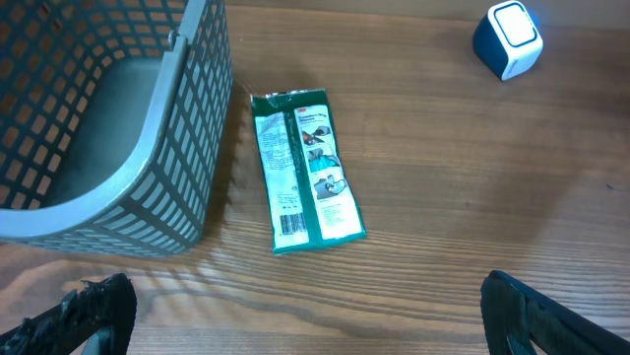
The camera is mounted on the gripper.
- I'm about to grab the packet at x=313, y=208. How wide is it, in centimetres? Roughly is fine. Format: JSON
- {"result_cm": 12}
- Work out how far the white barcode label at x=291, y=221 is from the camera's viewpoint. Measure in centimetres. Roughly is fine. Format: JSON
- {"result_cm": 47}
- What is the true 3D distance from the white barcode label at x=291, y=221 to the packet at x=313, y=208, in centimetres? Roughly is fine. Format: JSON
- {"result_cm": 4}
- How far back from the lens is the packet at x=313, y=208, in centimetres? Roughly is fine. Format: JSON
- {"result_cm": 48}
